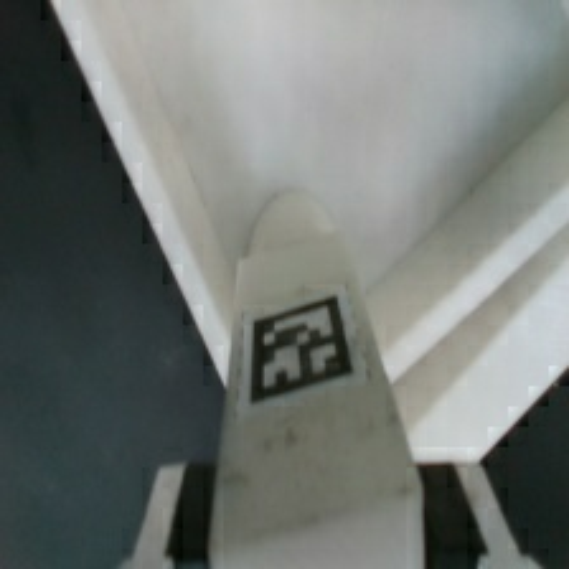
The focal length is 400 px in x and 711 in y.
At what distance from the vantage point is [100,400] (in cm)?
15.4

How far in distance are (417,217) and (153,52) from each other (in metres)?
0.094

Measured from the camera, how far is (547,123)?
13.4 centimetres

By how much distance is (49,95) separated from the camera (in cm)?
12.9

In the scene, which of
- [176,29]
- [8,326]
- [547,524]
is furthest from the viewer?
[547,524]

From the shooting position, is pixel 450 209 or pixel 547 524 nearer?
pixel 450 209

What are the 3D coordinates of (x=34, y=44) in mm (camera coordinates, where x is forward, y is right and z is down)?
(125, -79, -41)

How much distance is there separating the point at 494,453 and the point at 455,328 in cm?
6.0

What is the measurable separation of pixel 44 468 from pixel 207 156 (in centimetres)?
9.9

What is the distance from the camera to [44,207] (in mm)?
137

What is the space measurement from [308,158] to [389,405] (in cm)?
7.6

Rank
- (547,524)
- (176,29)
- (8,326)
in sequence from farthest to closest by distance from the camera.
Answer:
1. (547,524)
2. (8,326)
3. (176,29)

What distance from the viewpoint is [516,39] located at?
0.427 ft

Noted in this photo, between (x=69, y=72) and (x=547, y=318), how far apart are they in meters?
0.155

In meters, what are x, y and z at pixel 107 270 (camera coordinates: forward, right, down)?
(0.142, -0.064, -0.002)

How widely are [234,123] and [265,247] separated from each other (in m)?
0.025

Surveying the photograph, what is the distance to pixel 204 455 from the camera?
6.35 inches

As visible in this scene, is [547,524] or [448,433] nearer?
[448,433]

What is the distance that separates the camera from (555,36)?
13.0cm

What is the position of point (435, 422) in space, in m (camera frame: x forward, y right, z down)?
(0.130, 0.048, 0.026)

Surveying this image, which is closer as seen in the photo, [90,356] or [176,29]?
[176,29]

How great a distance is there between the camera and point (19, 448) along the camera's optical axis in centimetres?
15.8

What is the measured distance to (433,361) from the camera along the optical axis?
132 mm
